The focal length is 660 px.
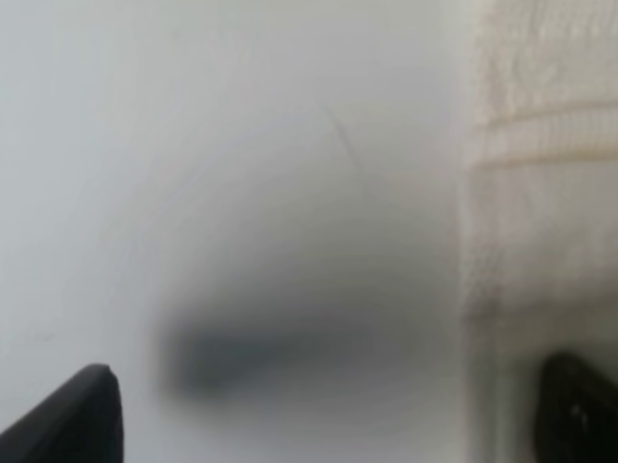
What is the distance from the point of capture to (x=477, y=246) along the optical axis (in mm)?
116

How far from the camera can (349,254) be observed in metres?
0.12

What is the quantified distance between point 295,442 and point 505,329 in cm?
4.8

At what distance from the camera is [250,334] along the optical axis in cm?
12.7

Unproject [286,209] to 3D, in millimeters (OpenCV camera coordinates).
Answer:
(-4, -4, 118)

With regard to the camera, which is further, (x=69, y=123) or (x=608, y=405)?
(x=69, y=123)

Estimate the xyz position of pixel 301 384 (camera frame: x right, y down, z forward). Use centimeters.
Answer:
(-0.2, 3.0, 13.1)

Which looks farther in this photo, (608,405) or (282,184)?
(282,184)

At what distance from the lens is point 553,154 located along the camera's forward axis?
0.11 meters

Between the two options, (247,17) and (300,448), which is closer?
(247,17)

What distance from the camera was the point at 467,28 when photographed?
4.14 inches

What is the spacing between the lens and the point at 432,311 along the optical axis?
0.12 m

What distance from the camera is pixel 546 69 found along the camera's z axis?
10.6cm

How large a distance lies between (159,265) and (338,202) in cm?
3.6

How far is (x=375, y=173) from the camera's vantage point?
114 millimetres

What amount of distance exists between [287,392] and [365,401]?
0.01 m

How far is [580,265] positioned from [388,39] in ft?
0.16

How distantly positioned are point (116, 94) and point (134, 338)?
4.7cm

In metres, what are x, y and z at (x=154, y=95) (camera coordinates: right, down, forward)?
(-0.026, -0.023, 0.112)

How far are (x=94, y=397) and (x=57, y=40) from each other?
59 mm

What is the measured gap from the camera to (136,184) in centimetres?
11.8
